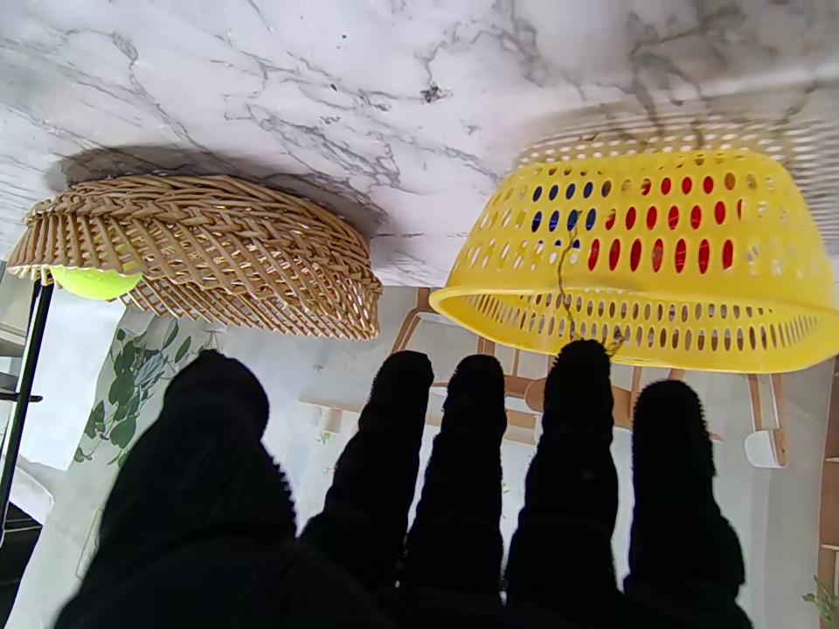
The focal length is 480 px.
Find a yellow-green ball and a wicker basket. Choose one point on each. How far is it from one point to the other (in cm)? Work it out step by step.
Yellow-green ball: at (80, 285), depth ≈ 37.8 cm
Wicker basket: at (247, 256), depth ≈ 27.9 cm
Difference in the image plane ≈ 17.4 cm
Depth difference = 37.8 - 27.9 = 9.9 cm
Total distance = √(difference in the image plane² + depth difference²) = √(17.4² + 9.9²) = 20.0 cm
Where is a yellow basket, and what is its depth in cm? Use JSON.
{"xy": [670, 237], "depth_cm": 15.9}
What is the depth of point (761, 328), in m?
0.252
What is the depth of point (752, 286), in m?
0.144
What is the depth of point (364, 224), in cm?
34.1
